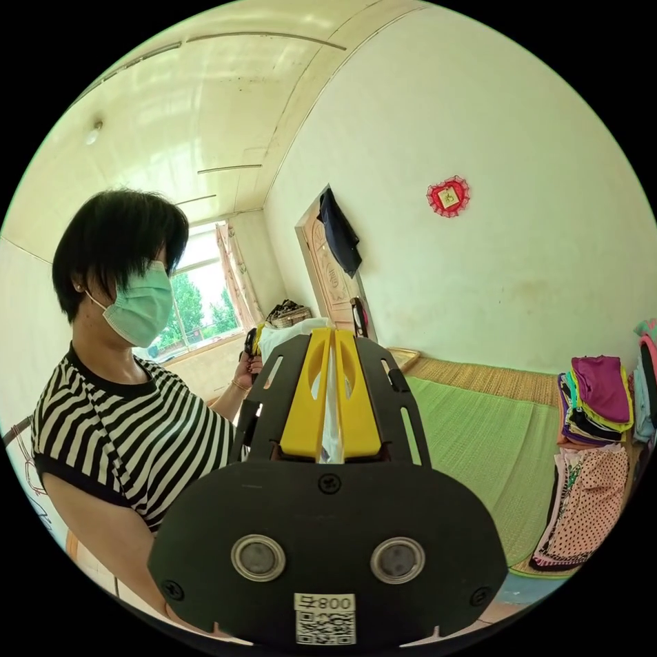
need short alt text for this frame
Fisheye gripper view of a bedroom

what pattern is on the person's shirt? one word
Striped

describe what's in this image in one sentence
A person in a face mask stands in a bedroom behind a black and yellow gripper, with a green mat and stacks of folded fabric on the right.

Quick one: depth of the point at <288, 314>?
2.83 m

